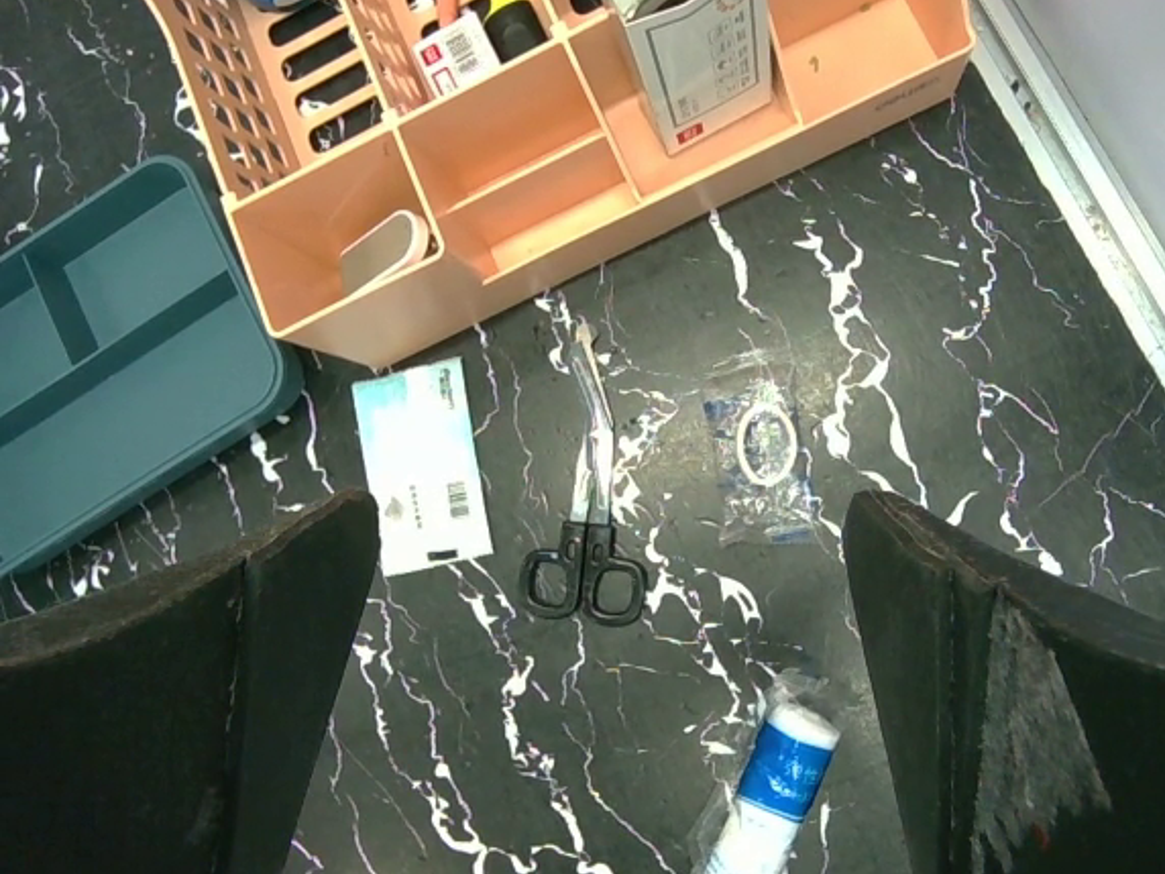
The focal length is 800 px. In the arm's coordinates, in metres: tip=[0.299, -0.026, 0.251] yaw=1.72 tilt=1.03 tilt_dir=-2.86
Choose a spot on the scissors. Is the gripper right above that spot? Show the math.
Scissors: at (587, 506)
Spot straight below the gripper: (723, 514)
Offset right in the image ≈ -0.066 m
Offset up in the image ≈ 0.004 m
Image right, in the arm's axes = (cos(yaw), sin(yaw)) = (cos(1.72), sin(1.72)) = (-0.149, 0.989)
Image up, in the arm's axes = (-sin(yaw), cos(yaw)) = (-0.989, -0.149)
Move = offset right · image right + offset up · image up = -0.066 · (-0.149, 0.989) + 0.004 · (-0.989, -0.149) = (0.006, -0.066) m
Goal = tip + move = (0.299, -0.026) + (0.006, -0.066) = (0.305, -0.092) m
Distance to move = √(0.006² + (-0.066)²) = 0.066 m
Lined up (within 0.02 m)? 0.066 ≥ 0.02, so no
